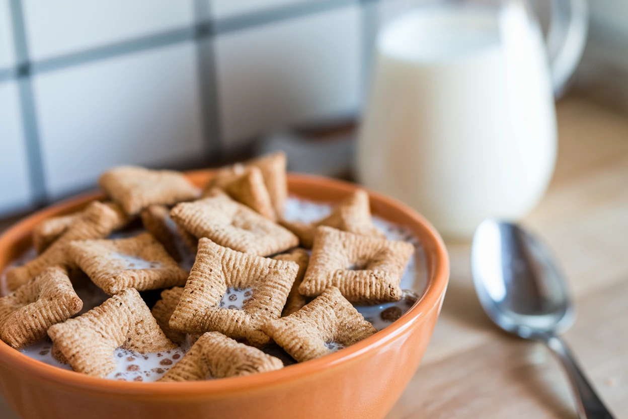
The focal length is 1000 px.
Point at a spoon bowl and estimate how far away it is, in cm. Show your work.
Pixel: (519, 281)
Opposite edges: (480, 224), (554, 332)
Apparent size = √((554 − 480)² + (332 − 224)²) = 131 px
Actual size ≈ 5.0 cm
Distance from the camera = focal length × actual size / apparent size = 1000 × 5.0 / 131 = 38.2 cm
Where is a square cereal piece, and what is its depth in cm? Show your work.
Pixel: (108, 333)
Opposite edges: (54, 350), (154, 321)
Apparent size = √((154 − 54)² + (350 − 321)²) = 104 px
Actual size ≈ 3.1 cm
Distance from the camera = focal length × actual size / apparent size = 1000 × 3.1 / 104 = 29.8 cm
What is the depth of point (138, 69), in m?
0.466
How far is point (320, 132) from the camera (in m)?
0.531
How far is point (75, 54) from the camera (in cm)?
44.3
